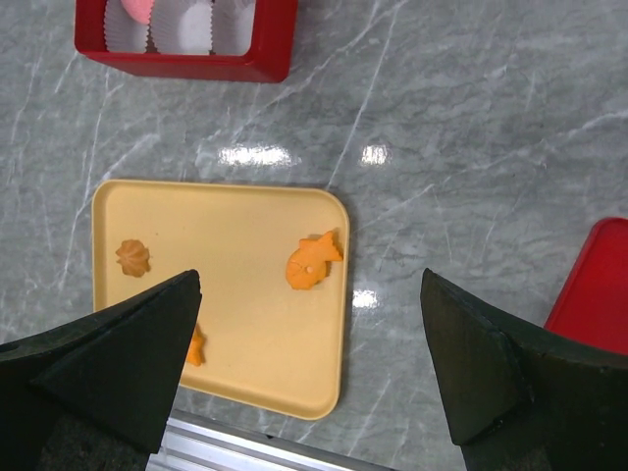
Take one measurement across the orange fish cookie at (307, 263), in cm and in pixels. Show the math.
Physical size ~ 5.9 cm
Opposite edges: (289, 282), (333, 238)
Size in the image = sqrt((333 - 289)**2 + (282 - 238)**2) = 62 px
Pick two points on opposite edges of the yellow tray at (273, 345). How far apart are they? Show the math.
Physical size ~ 22.2 cm
Opposite edges: (212, 394), (222, 185)
Size in the image = sqrt((222 - 212)**2 + (394 - 185)**2) = 209 px
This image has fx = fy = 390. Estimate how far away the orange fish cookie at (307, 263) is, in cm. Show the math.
Distance = focal length * physical size / size in the image = 390 * 5.9 / 62 = 37.1 cm
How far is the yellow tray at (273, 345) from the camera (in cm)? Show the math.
Distance = focal length * physical size / size in the image = 390 * 22.2 / 209 = 41.4 cm
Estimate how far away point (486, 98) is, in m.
0.30
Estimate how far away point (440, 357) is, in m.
0.12
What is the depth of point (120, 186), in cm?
43.6
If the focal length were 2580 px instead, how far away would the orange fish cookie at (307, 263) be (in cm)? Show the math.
Distance = focal length * physical size / size in the image = 2580 * 5.9 / 62 = 245.5 cm
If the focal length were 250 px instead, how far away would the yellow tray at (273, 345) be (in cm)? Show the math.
Distance = focal length * physical size / size in the image = 250 * 22.2 / 209 = 26.6 cm
